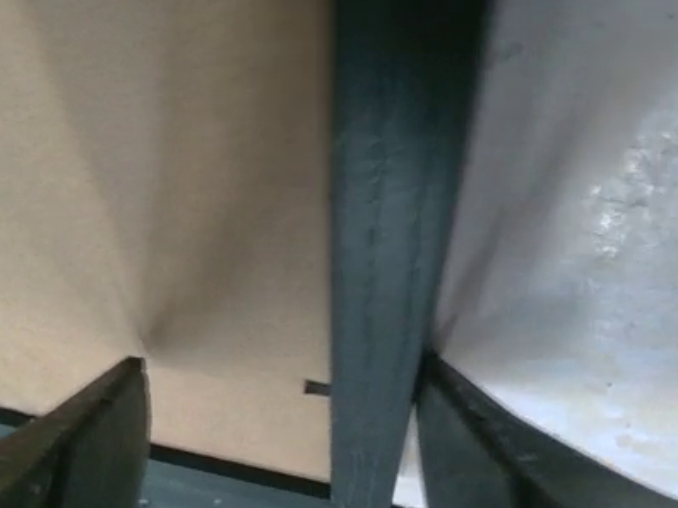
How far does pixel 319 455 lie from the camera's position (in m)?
0.20

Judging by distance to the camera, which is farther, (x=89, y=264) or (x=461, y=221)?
(x=89, y=264)

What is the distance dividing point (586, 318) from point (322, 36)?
0.07 meters

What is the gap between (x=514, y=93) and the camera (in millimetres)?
91

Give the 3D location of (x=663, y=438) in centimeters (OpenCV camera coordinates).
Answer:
(6.6, 3.8, 15.4)

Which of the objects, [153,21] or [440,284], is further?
[440,284]

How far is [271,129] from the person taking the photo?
0.335 feet

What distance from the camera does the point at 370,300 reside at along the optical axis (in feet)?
0.40

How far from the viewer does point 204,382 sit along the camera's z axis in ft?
0.59

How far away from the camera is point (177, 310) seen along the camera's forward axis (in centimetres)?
15.2

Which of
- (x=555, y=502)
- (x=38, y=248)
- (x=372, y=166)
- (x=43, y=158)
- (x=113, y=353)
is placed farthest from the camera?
(x=113, y=353)

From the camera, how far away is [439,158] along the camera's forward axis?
0.310ft

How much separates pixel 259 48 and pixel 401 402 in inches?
3.32

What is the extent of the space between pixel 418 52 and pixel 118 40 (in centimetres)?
4.0

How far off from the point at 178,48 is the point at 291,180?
2.6 centimetres

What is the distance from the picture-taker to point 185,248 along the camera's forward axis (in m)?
0.13

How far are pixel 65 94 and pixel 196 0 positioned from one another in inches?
1.18

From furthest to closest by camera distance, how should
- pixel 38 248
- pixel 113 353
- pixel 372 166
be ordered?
pixel 113 353, pixel 38 248, pixel 372 166

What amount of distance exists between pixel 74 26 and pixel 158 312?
0.237 feet

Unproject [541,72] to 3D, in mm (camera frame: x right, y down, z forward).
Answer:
(23, -21, 88)

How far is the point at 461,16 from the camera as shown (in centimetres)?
7.9

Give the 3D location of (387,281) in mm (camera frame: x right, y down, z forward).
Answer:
(7, 4, 116)

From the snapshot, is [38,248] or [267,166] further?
[38,248]
